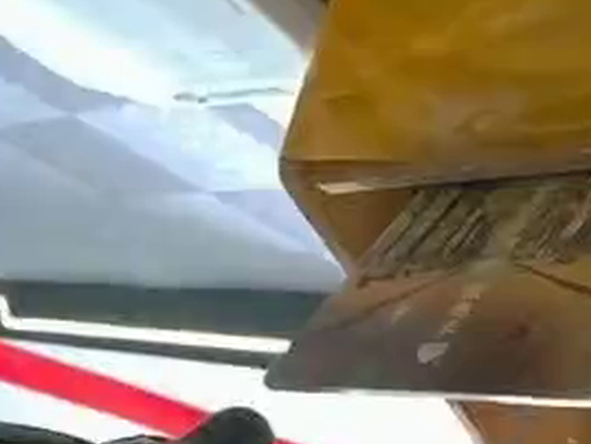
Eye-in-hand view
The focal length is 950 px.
i need the depth for pixel (453, 220) -> approximately 13.4 cm
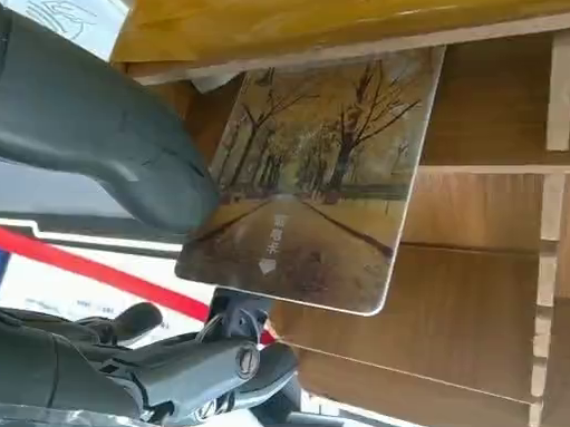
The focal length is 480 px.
i need the depth for pixel (68, 306) -> approximately 407.4 cm
